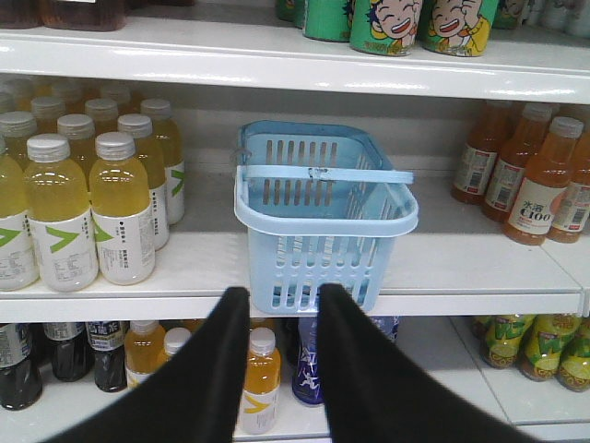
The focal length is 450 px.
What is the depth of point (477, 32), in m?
0.475
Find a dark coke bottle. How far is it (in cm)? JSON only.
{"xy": [21, 385], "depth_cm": 71.3}
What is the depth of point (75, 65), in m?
0.410
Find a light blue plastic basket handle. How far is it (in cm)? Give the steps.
Location: (254, 171)
Opposite edges: (245, 171), (412, 177)
Size in the image = sqrt((412 - 245)^2 + (177 - 171)^2) = 167 px
Real size ≈ 17.3 cm
Depth = focal length * real size / size in the image = 450 * 17.3 / 167 = 46.6 cm
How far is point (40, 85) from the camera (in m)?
0.664
